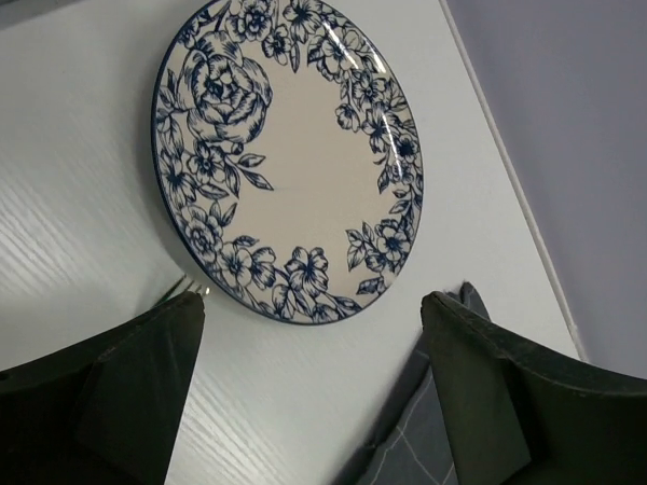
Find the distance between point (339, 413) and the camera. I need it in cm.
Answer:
Maybe 30.4 centimeters.
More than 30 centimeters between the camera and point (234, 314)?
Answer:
Nope.
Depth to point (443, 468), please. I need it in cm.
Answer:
Somewhere near 36.6 centimeters.
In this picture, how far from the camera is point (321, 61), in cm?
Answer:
30.6 centimeters or so.
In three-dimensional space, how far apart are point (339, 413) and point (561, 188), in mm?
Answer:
388 millimeters
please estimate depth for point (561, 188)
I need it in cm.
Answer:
Its depth is about 50.2 centimeters.
